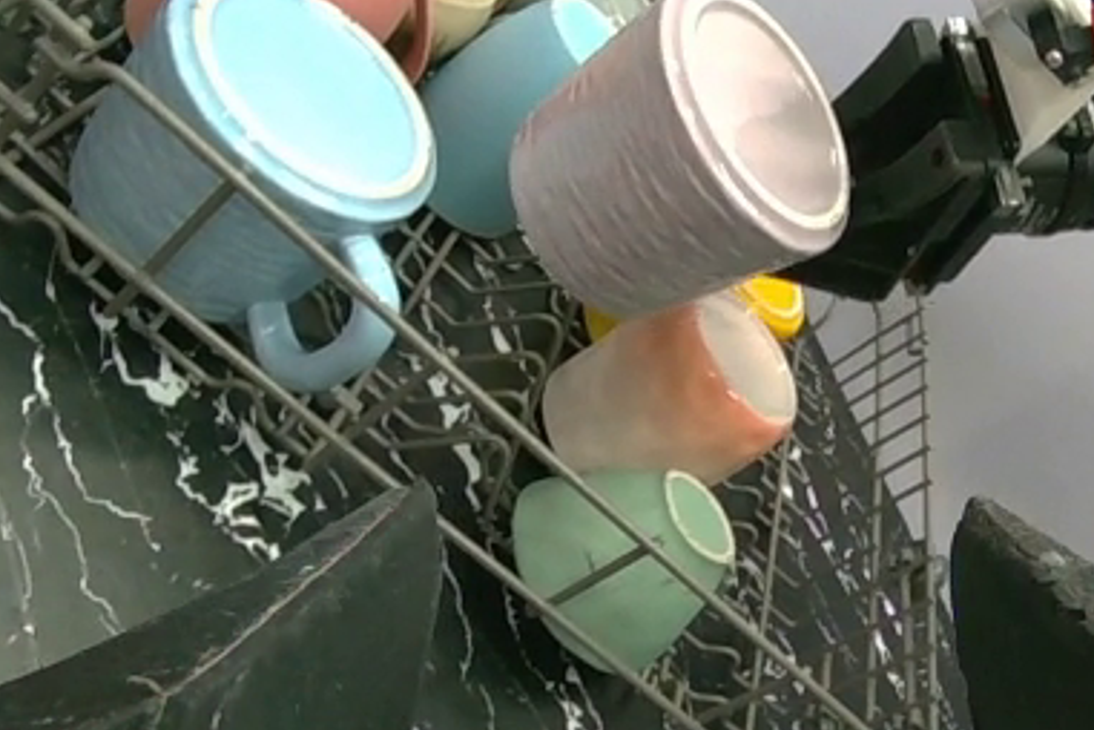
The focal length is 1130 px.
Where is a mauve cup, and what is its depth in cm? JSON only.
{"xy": [681, 171], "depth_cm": 35.4}
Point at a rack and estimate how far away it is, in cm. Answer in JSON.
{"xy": [30, 90], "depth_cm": 32.5}
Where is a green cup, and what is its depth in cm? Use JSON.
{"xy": [638, 613], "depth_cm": 43.8}
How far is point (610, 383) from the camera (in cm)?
49.8
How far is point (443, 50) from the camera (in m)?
0.523
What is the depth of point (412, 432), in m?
0.472
